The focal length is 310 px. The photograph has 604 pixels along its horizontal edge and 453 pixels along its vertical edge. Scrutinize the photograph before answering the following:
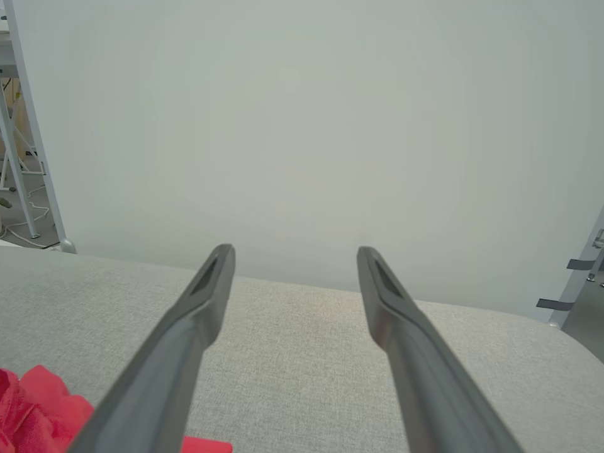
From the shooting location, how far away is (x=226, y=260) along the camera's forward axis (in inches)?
3.83

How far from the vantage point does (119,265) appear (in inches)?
19.65

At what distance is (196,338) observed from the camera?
0.074 m

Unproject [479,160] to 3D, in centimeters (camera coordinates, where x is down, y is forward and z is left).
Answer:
(-11.4, 54.7, -30.6)

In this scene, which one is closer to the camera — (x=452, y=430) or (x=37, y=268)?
(x=452, y=430)

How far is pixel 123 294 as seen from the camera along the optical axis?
0.414 meters

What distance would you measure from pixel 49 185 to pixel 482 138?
38.85 inches

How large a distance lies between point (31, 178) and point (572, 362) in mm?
3100

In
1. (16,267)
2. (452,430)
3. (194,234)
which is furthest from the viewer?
(194,234)

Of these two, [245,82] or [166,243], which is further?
[166,243]

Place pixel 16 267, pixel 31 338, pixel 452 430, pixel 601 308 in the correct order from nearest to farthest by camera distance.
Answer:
pixel 452 430 < pixel 31 338 < pixel 16 267 < pixel 601 308

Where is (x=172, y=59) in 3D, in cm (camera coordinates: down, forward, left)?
(-32.3, 57.5, 25.0)

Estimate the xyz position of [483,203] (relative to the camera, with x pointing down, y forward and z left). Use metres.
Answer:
(-0.042, 0.574, -0.326)

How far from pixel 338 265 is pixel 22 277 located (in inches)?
21.85

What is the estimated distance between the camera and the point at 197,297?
8.2cm

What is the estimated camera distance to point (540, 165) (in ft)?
1.746

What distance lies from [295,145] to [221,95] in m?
0.172

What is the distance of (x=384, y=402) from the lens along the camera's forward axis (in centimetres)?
29.5

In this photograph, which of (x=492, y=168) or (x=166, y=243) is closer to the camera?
(x=492, y=168)

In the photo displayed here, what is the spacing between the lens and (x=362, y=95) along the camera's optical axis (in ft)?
1.771

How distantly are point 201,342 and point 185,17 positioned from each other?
648 millimetres

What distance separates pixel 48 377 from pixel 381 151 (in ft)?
1.827

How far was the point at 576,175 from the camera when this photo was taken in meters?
0.528
